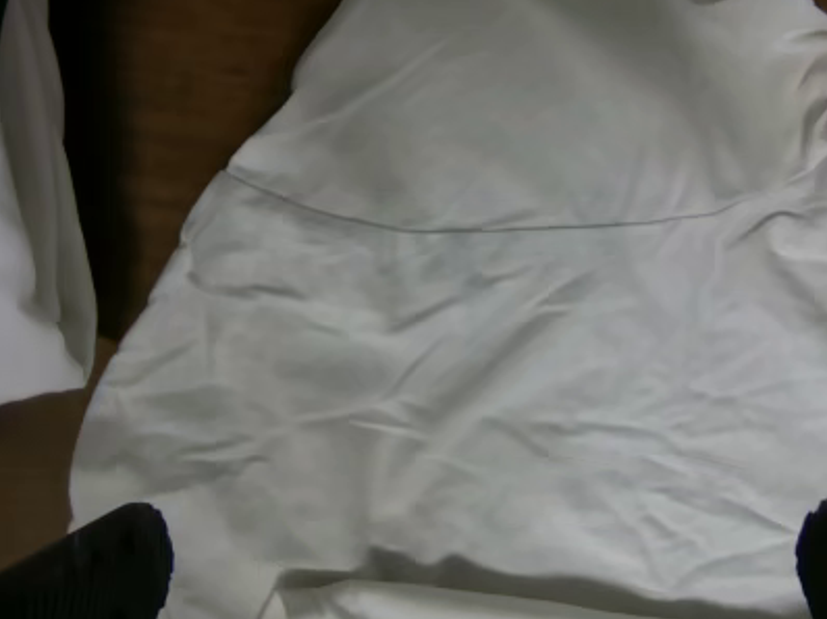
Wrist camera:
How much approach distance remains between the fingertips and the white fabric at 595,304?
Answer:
152 mm.
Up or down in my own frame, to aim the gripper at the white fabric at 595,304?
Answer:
Down.
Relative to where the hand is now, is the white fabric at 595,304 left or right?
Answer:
Right.
